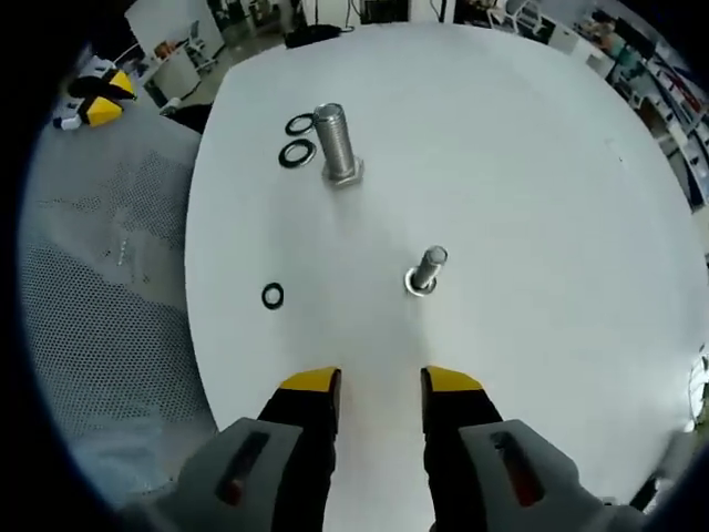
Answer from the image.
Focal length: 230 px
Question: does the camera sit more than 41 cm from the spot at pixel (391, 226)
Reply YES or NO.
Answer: NO

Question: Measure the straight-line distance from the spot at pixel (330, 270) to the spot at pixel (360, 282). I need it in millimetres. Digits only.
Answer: 22

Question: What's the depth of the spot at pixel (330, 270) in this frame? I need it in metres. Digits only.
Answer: 0.158

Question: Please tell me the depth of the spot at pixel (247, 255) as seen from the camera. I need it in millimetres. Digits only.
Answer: 166

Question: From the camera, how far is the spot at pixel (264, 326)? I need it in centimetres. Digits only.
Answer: 15.1

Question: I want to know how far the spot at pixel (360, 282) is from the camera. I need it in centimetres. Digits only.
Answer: 15.5

